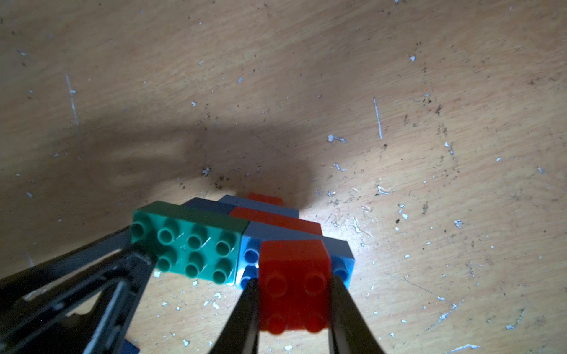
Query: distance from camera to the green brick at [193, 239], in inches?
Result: 4.2 inches
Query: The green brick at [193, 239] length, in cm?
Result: 6.2 centimetres
